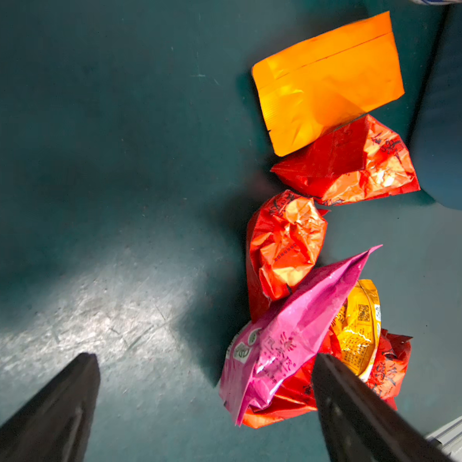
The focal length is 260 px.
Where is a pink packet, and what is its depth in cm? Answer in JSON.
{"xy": [278, 342], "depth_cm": 14.8}
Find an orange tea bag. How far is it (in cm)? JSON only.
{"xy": [332, 77], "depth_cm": 16.5}
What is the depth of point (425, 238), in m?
0.304
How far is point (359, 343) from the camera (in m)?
0.212
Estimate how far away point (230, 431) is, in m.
0.198
